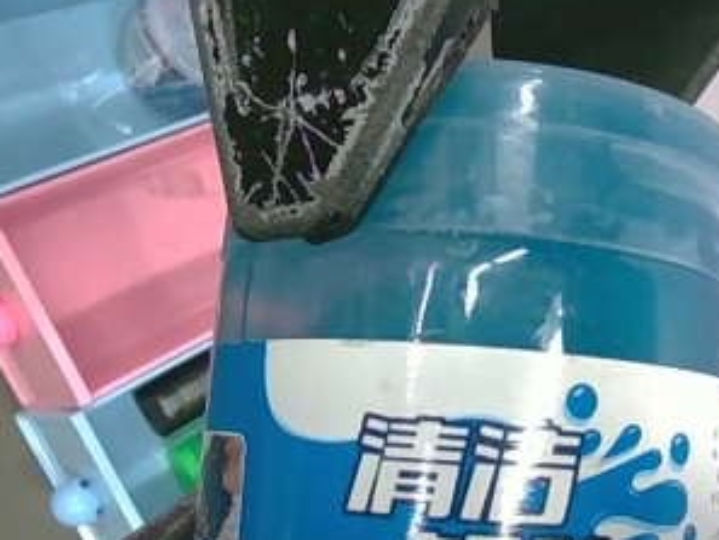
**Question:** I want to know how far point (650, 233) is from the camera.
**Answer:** 9.7 cm

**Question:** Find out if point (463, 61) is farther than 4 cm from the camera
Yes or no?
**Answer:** yes

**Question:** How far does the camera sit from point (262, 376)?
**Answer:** 9.9 cm

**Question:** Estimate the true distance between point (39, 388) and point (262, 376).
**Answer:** 29.2 cm

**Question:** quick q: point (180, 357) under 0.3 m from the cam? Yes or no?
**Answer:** no

